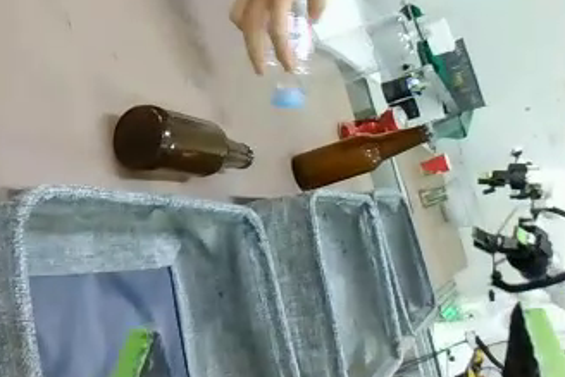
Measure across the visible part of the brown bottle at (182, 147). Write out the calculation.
Actual size ≈ 4.8 cm
Opposite edges: (181, 171), (185, 116)
Size in the image = sqrt((185 - 181)^2 + (171 - 116)^2) = 55 px
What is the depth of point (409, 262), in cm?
110.1
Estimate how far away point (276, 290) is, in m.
0.50
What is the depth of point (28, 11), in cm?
45.7
